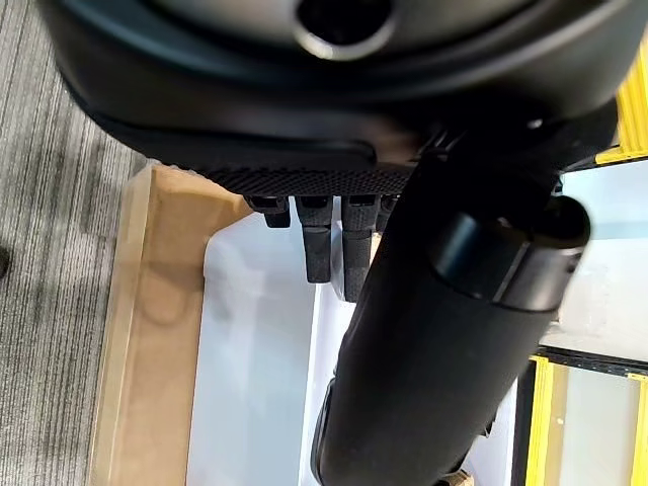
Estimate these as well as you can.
Input: In terms of depth, which comes first from the camera: the spot at pixel 85,376 or the spot at pixel 334,102? Format: JSON
Output: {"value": "spot at pixel 334,102"}
Input: camera to the spot at pixel 479,346 distance pls
Answer in mm. Format: JSON
Output: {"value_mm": 62}
Input: Give me the difference in range between the spot at pixel 65,329 and the spot at pixel 373,157, the first being farther. Answer in mm. Format: JSON
Output: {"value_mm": 416}
Input: What's the camera depth reading for the spot at pixel 231,143? Answer in mm. Format: JSON
Output: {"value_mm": 64}
Input: For the log: distance between the spot at pixel 85,376 and the spot at pixel 373,157? Answer in mm. Format: JSON
Output: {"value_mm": 640}
Input: Say the depth of the spot at pixel 255,107. Answer in mm. Format: JSON
Output: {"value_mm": 56}
